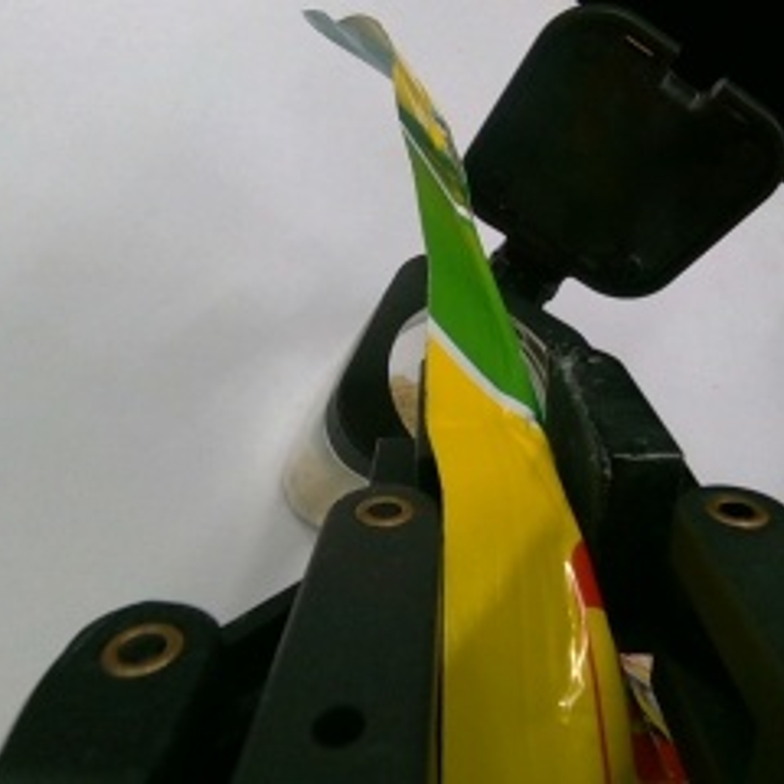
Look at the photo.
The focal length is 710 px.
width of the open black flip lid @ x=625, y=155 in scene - 7 cm
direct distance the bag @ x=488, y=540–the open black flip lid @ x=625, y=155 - 14 cm
